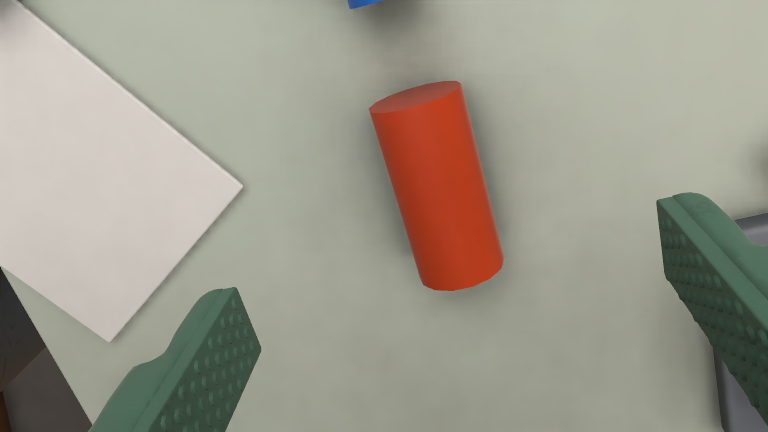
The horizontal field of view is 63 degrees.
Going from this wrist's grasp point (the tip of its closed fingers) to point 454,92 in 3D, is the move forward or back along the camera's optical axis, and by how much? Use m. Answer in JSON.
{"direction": "forward", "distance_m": 0.021}

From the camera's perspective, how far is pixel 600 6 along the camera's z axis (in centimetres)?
18.0

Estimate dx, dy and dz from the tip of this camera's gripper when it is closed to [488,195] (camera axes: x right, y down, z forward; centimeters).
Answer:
(1.8, -2.2, 4.0)

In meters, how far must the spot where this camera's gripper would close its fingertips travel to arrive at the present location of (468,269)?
0.037

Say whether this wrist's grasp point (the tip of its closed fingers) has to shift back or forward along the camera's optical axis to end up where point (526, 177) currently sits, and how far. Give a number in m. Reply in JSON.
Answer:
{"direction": "forward", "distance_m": 0.051}

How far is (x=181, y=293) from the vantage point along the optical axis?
0.761ft

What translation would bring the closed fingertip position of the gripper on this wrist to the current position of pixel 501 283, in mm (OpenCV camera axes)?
(27, 8, 67)

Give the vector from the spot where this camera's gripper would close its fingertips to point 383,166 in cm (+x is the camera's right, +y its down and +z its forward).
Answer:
(-1.4, -3.2, 5.4)

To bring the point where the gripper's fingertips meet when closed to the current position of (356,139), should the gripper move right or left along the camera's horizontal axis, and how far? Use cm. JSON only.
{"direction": "left", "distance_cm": 2.3}

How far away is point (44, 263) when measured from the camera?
229 mm

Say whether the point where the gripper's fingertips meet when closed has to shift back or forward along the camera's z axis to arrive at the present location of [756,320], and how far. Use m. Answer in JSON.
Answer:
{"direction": "back", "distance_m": 0.057}

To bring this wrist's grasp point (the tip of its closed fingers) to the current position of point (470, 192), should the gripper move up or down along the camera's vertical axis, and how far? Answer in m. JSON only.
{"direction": "up", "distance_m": 0.022}

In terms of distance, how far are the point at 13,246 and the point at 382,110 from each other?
0.151 meters

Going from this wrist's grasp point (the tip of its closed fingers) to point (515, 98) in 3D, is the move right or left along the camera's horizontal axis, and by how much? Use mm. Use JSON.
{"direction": "right", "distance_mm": 27}

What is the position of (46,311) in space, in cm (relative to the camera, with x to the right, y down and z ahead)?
(-13.1, 3.7, 24.1)

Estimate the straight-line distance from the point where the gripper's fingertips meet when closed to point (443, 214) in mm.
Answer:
33

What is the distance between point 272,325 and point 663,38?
16.4 centimetres

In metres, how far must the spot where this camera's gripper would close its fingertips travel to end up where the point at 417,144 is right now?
0.042

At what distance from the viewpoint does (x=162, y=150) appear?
0.208 meters
